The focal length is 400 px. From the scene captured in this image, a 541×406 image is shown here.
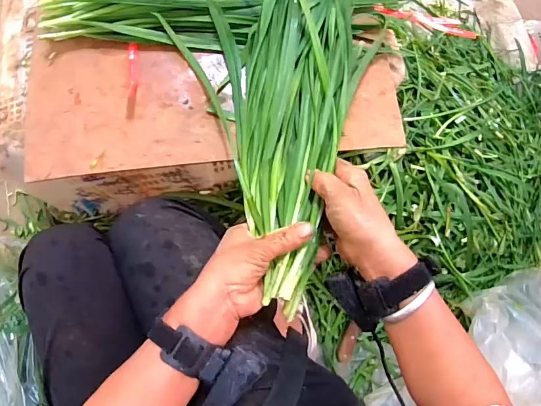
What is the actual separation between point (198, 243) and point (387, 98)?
275mm

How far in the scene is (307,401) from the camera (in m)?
0.390

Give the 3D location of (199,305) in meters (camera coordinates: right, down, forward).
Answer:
(-0.059, 0.087, 0.328)

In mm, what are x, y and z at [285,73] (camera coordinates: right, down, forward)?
(16, -131, 395)

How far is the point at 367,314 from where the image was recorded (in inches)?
14.91

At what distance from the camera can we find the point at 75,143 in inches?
16.26

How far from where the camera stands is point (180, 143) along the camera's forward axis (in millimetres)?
426

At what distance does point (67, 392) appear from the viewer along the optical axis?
34.3 cm

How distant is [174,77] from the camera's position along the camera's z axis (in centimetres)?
43.6

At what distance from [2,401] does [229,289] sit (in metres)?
0.363

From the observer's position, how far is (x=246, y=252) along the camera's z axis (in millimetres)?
345

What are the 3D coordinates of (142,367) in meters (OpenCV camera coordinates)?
(-0.104, 0.134, 0.298)

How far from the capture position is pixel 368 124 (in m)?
0.447

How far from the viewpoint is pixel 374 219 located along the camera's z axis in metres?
0.333
